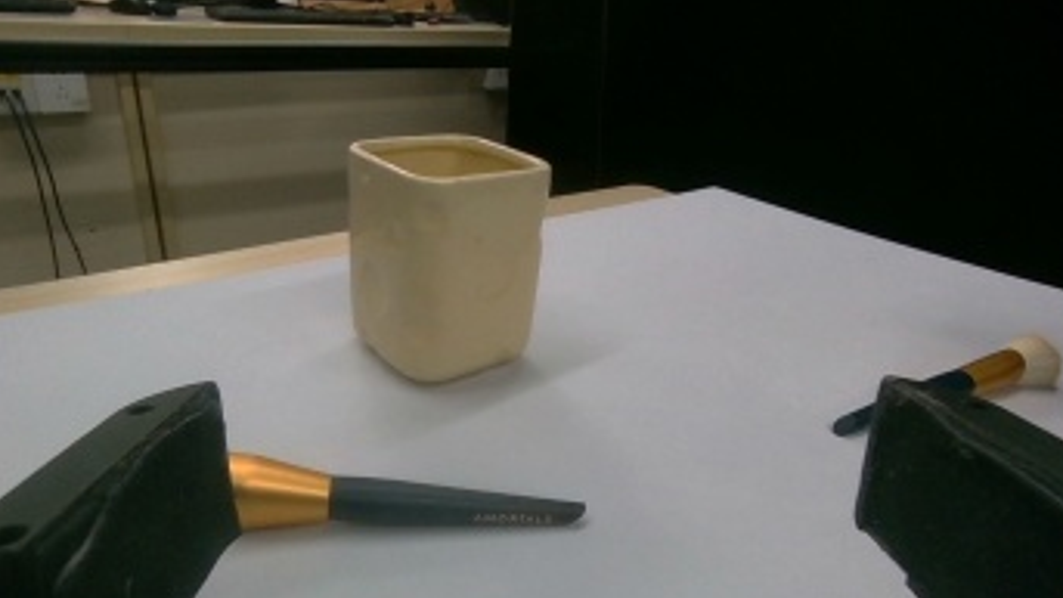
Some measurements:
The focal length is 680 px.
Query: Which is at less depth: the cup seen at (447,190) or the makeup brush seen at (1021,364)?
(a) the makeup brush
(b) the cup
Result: b
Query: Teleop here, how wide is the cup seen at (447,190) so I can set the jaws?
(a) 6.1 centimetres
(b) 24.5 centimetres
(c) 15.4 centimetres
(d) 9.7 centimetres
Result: d
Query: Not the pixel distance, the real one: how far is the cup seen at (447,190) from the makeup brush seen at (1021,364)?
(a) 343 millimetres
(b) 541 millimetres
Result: a
